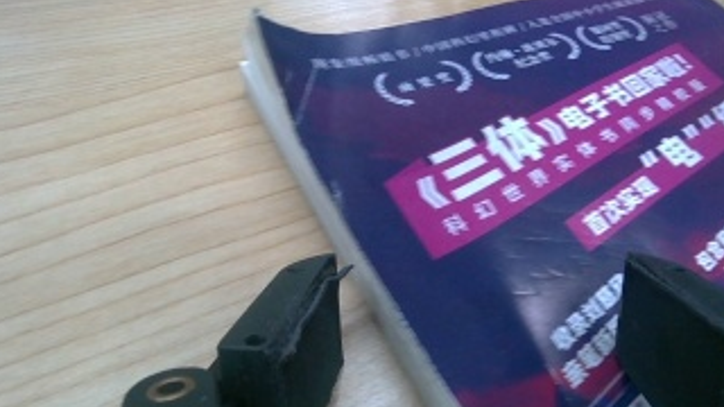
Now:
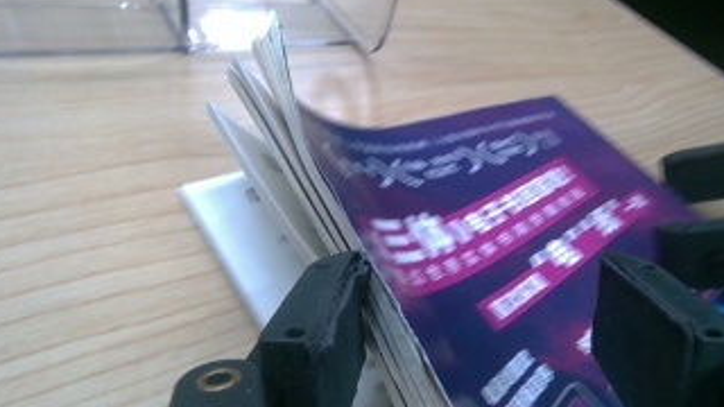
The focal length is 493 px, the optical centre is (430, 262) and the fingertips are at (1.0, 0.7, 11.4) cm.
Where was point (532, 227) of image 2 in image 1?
[643, 121]
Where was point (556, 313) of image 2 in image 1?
[669, 223]
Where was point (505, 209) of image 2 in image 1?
[609, 101]
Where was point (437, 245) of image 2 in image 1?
[520, 154]
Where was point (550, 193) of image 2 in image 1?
[665, 84]
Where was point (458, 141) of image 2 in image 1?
[550, 26]
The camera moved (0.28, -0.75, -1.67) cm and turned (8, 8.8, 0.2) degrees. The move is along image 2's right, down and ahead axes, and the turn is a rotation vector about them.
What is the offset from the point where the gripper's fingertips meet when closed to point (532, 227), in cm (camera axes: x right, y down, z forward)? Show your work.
In image 1: (643, 121)
Lens distortion: small
Corrected for the turn = (643, 121) rotated by (-8, -8.8, -0.2) degrees = (553, 198)
Parallax in y = 198 - 227 = -29 px
Pixels from centre = 198 - 262 = -64 px
Depth = (focal length · move down - pixels from centre · move ahead) / parallax = (493 · (-0.75) - (-64) · (-1.67)) / (-29) = (-369.75 - 106.88) / (-29) = -476.63 / (-29) = 16.4 cm
Right of the camera = (x - centre x) · depth / focal length = (532 - 430) · 16.4 / 493 = 3.4 cm
Down from the camera = (y - centre y) · depth / focal length = (227 - 262) · 16.4 / 493 = -1.2 cm
From the fingertips = (right, down, depth) - fingertips = (3.4, -1.2, 16.4) - (1.0, 0.7, 11.4) = (2.4, -1.9, 5.0) cm
Is that point where the fingertips would close? no
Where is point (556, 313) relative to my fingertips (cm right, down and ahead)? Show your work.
In image 1: (669, 223)
Lens distortion: small
Corrected for the turn = (669, 223) rotated by (-8, -8.8, -0.2) degrees = (581, 292)
Parallax in x = 581 - 556 = 25 px
Pixels from centre = 581 - 430 = 151 px
Depth = (focal length · move right - pixels from centre · move ahead) / parallax = (493 · 0.28 - 151 · (-1.67)) / 25 = (138.04 - (-252.17)) / 25 = 390.21 / 25 = 15.6 cm
Right of the camera = (x - centre x) · depth / focal length = (556 - 430) · 15.6 / 493 = 4.0 cm
Down from the camera = (y - centre y) · depth / focal length = (313 - 262) · 15.6 / 493 = 1.6 cm
From the fingertips = (right, down, depth) - fingertips = (4.0, 1.6, 15.6) - (1.0, 0.7, 11.4) = (3.0, 0.9, 4.2) cm
Is that point where the fingertips would close? no
